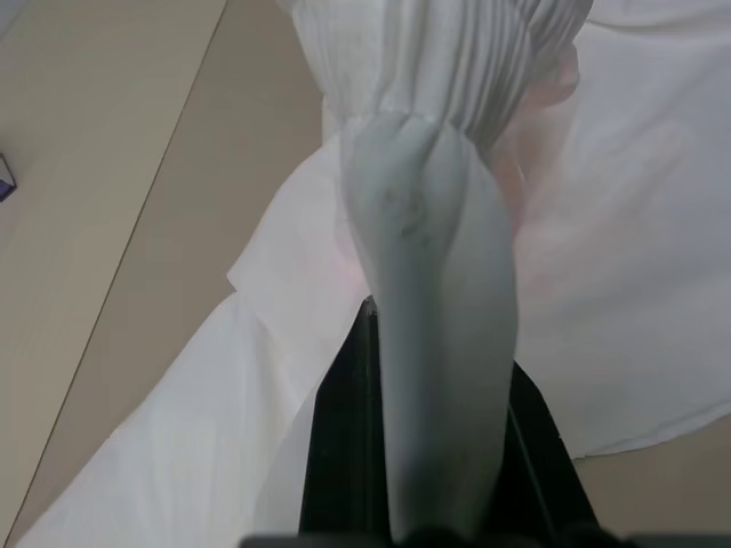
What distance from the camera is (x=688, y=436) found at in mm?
136

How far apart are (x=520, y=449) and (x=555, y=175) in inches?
6.10

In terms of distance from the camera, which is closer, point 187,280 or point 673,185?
point 673,185

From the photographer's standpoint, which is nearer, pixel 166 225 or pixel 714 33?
pixel 714 33

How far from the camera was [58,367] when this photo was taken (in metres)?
0.254

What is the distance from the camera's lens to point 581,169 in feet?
0.625

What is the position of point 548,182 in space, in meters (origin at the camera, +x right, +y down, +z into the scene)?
(0.077, -0.040, 0.187)

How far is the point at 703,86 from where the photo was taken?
0.612 ft

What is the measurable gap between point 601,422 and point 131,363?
0.721ft

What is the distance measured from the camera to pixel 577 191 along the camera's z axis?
18.7 cm

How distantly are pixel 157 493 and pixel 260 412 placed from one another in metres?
0.057

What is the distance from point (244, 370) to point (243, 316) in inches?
1.01

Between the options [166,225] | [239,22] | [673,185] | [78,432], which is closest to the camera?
[673,185]

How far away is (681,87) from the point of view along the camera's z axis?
0.192 metres

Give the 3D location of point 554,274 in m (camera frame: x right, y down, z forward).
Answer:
(0.073, -0.001, 0.172)

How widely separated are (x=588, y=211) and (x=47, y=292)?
0.320 m

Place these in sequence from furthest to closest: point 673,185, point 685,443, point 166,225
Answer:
point 166,225 → point 673,185 → point 685,443

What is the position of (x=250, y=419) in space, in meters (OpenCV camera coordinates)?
(-0.048, 0.060, 0.189)

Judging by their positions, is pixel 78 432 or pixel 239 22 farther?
pixel 239 22

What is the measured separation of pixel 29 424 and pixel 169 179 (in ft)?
0.552

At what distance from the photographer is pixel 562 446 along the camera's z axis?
6.4 cm

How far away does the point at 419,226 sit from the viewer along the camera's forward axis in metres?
0.070

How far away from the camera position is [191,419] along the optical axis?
20.0cm
